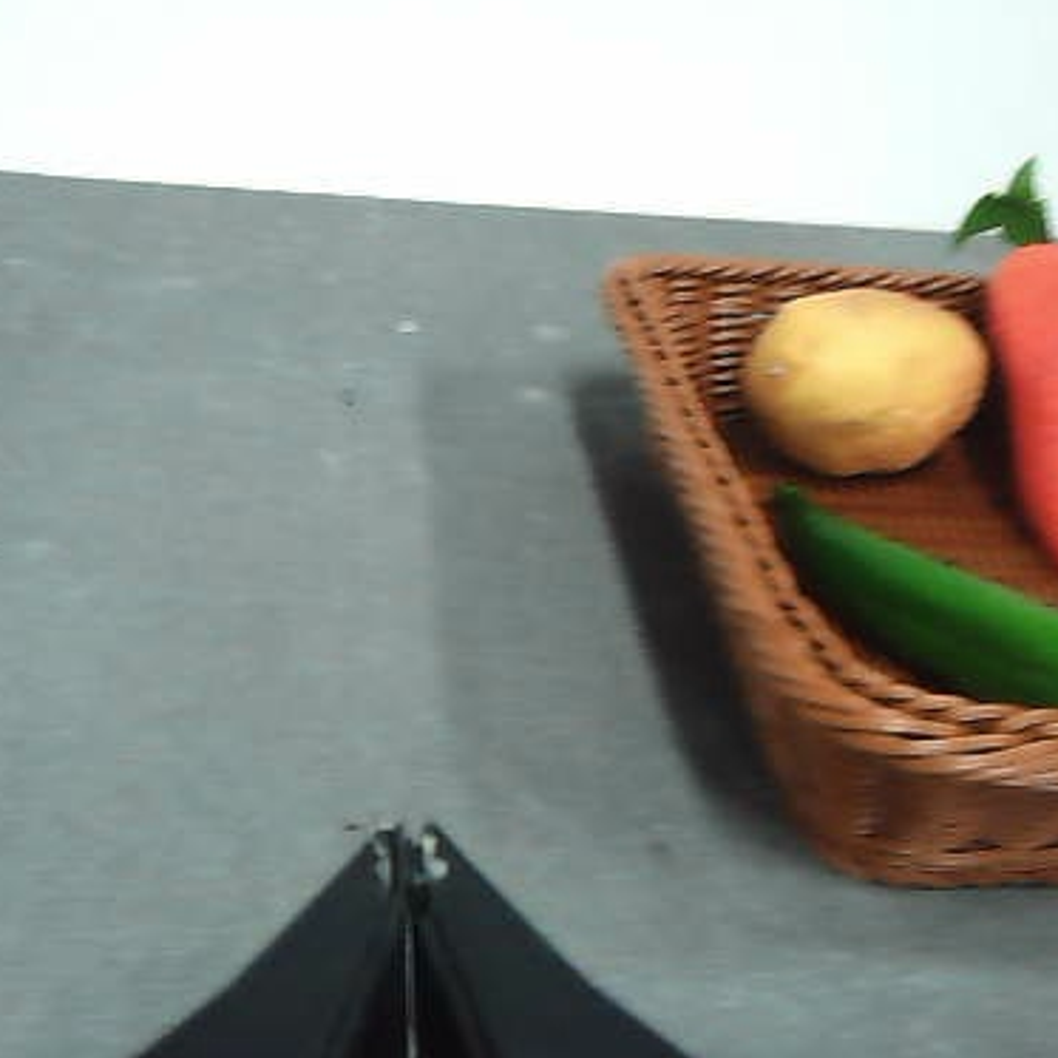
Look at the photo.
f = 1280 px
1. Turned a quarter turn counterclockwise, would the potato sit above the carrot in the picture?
no
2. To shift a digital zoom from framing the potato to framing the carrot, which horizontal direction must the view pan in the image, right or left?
right
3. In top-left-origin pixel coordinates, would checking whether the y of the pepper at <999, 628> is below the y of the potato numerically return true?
no
